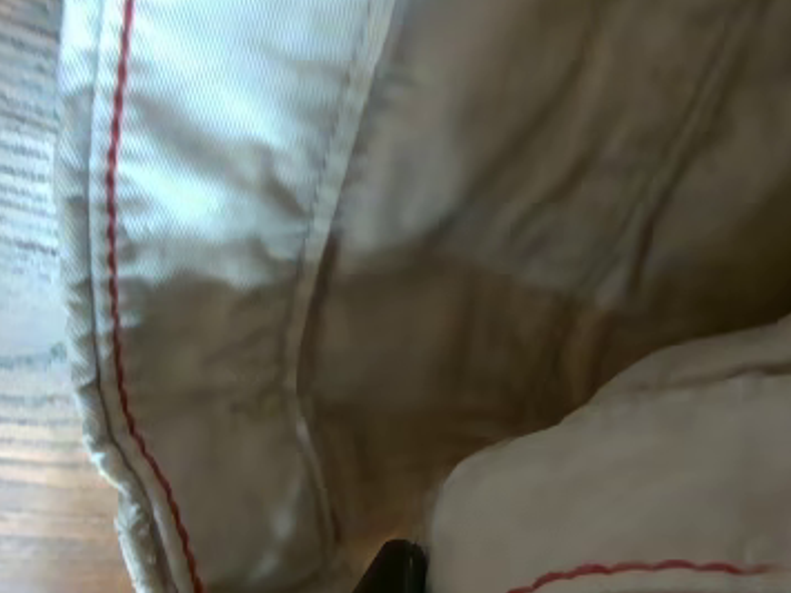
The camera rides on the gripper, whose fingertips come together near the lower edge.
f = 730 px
Question: Please give the three-axis offset from the jaws to the cloth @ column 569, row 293. Round it.
Answer: right: 3cm, up: 2cm, forward: 6cm

